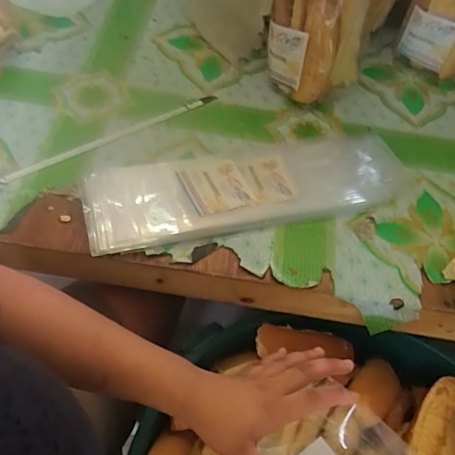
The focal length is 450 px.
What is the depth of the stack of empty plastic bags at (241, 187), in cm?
52.3
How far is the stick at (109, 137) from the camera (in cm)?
57.4
